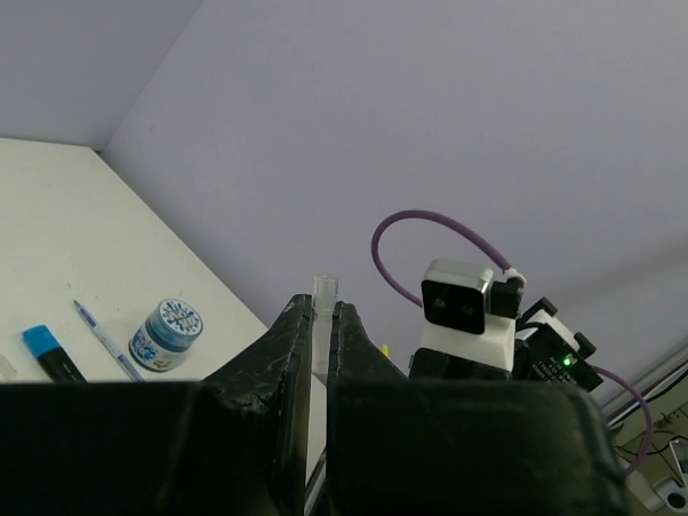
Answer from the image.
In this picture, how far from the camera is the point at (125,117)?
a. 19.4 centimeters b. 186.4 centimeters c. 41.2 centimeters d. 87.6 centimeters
d. 87.6 centimeters
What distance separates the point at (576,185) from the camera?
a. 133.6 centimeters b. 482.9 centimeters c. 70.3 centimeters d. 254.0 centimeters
c. 70.3 centimeters
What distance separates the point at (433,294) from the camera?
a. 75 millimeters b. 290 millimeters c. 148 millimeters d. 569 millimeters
b. 290 millimeters
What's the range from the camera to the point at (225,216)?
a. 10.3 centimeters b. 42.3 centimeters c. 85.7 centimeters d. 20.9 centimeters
c. 85.7 centimeters
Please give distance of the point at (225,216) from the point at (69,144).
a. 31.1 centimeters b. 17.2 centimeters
a. 31.1 centimeters
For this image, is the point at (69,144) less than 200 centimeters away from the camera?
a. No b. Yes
b. Yes
